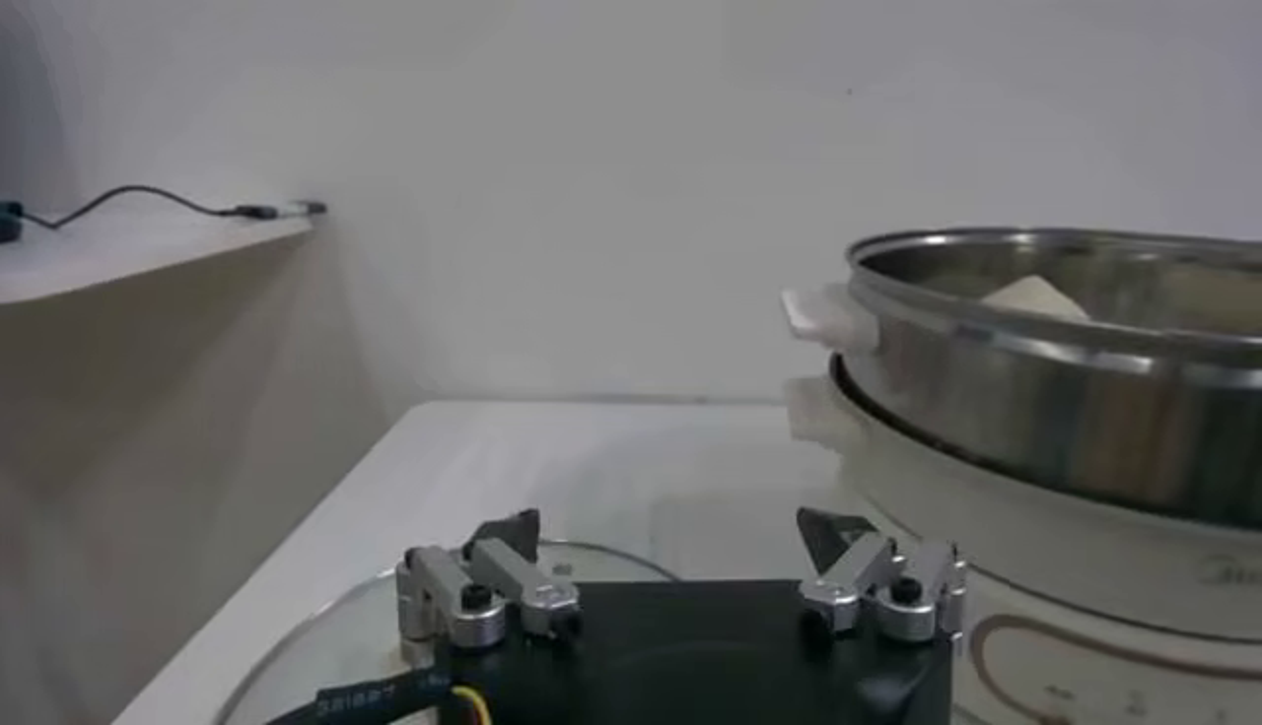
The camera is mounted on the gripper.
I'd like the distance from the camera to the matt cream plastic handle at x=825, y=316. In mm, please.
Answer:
346 millimetres
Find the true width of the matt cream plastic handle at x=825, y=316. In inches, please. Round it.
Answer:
2 inches
